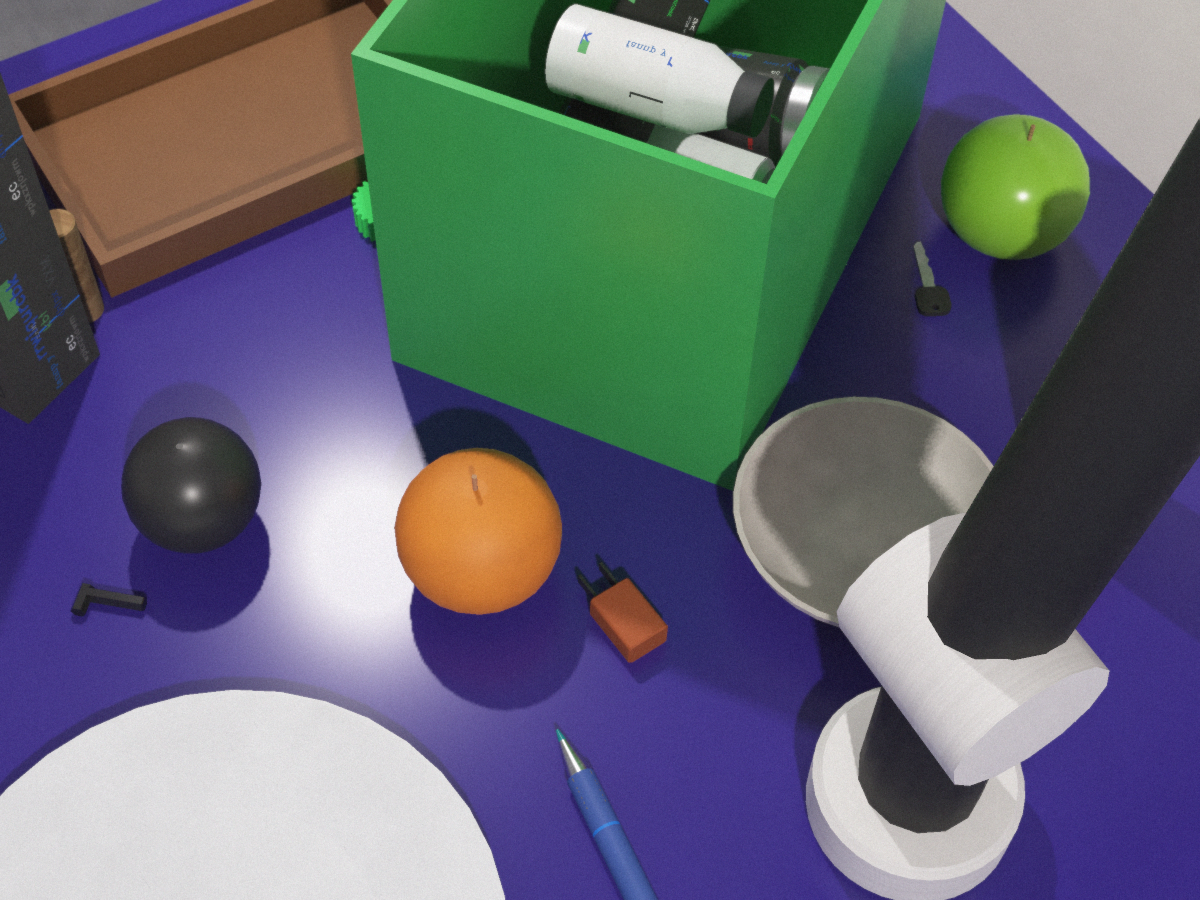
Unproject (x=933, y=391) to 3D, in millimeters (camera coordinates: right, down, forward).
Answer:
(180, -32, 947)

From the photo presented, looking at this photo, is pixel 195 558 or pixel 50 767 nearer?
pixel 50 767

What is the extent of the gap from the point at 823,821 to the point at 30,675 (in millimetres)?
381

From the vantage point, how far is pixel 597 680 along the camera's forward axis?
845 mm

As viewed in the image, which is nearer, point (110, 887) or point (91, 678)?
point (110, 887)

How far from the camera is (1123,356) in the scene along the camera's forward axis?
53.9 cm

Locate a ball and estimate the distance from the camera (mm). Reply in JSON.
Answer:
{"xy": [191, 485], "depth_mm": 832}

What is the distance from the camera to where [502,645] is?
855mm

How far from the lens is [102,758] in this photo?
0.804 meters

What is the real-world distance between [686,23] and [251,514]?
0.351 meters

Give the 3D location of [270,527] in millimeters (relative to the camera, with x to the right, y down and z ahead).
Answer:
(-167, 39, 891)

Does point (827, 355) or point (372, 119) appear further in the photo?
point (827, 355)

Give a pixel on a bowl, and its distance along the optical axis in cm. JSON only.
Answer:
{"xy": [847, 492], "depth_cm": 90.4}

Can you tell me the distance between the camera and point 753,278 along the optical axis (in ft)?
2.535

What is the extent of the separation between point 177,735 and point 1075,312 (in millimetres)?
533

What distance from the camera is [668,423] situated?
887 millimetres

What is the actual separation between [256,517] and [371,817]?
0.594 ft

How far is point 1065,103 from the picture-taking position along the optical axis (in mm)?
1302

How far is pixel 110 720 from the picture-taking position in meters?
0.813
